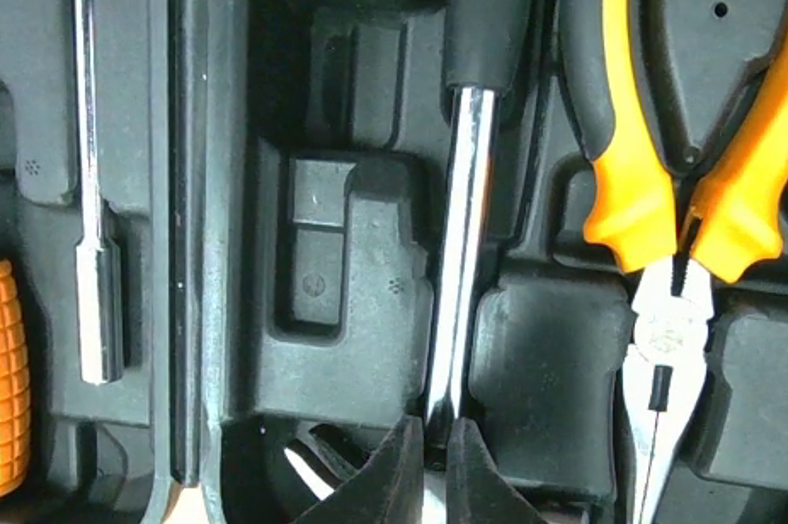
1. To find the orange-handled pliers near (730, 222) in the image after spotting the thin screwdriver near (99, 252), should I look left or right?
right
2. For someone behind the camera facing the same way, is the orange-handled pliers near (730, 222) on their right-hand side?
yes
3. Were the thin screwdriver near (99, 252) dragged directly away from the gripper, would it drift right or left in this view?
left
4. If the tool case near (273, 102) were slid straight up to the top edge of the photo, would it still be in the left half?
yes
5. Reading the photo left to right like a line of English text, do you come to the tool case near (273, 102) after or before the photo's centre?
before
